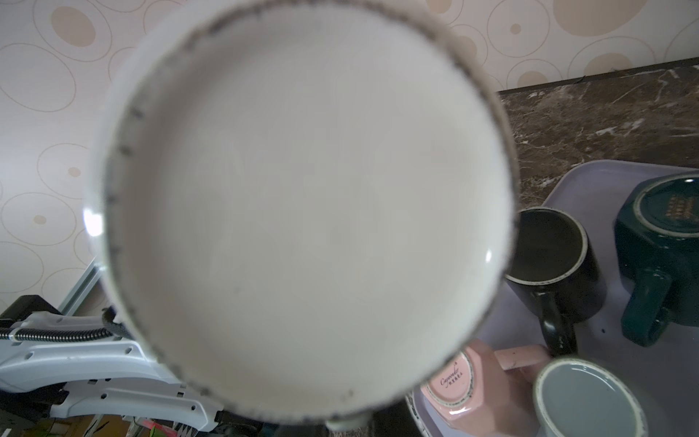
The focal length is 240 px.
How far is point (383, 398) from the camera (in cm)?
6.1
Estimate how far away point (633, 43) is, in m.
0.35
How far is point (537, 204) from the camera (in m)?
0.35
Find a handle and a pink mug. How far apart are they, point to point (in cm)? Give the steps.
Handle: pixel (557, 326), depth: about 20.4 cm
Pink mug: pixel (479, 393), depth: about 19.4 cm
Offset in the image plane: about 8.4 cm
Depth offset = 20.4 - 19.4 = 1.0 cm
Total distance = sqrt(offset in the image plane^2 + depth offset^2) = sqrt(8.4^2 + 1.0^2) = 8.5 cm
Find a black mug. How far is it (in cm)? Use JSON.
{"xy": [554, 278], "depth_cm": 20.8}
